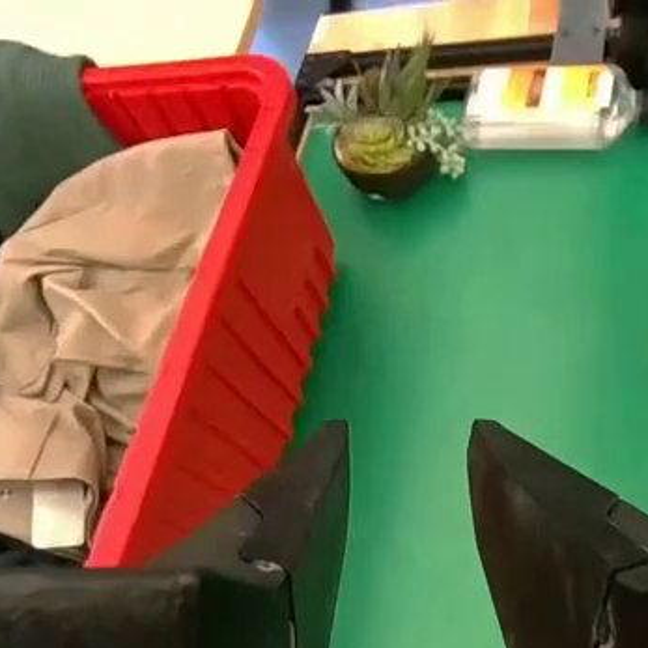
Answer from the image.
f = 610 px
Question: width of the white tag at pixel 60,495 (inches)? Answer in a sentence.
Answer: Side to side, the width of the white tag at pixel 60,495 is about 1.5 in.

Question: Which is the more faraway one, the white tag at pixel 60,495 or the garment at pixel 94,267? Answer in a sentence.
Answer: Given the white tag at pixel 60,495 and the garment at pixel 94,267, the farther one from the lens is the garment.

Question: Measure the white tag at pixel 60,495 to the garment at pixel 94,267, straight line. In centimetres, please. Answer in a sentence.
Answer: The garment at pixel 94,267 lies at a distance from the white tag at pixel 60,495 of about 18.8 cm.

